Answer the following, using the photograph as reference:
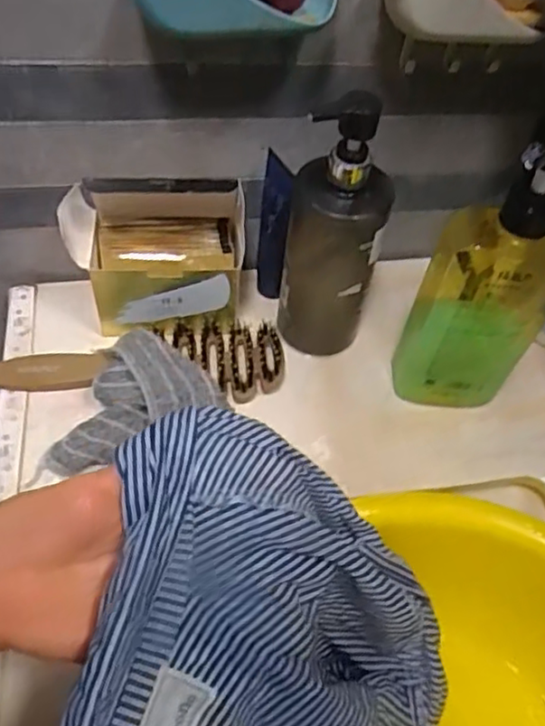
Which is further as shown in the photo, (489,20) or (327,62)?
(327,62)

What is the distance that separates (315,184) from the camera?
0.432m

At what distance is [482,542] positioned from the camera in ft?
1.362

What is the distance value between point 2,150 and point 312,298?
24.2cm

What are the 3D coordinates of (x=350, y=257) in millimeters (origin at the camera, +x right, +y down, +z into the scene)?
(54, -72, 443)

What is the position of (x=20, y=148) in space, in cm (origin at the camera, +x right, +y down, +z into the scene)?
(-17.7, -15.1, 45.8)

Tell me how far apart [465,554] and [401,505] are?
0.051 meters

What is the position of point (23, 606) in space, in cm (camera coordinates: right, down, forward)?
(-10.7, 10.5, 29.1)

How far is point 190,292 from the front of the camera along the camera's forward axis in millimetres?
489

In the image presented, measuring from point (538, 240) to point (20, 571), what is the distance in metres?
0.328

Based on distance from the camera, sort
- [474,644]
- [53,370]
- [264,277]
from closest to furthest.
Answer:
[474,644] < [53,370] < [264,277]

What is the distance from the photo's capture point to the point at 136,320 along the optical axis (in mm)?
507

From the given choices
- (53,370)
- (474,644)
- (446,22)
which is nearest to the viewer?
(446,22)

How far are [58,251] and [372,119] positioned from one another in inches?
11.23

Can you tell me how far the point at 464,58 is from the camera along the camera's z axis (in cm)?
44.4

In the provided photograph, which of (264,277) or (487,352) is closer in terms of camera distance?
(487,352)

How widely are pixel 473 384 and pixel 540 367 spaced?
0.273 feet

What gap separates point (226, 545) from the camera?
0.311 m

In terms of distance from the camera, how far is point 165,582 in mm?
301

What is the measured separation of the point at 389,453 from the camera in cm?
50.3

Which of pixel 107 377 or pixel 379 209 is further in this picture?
pixel 107 377

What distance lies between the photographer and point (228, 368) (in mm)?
491

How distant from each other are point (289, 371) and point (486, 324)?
15.6 centimetres
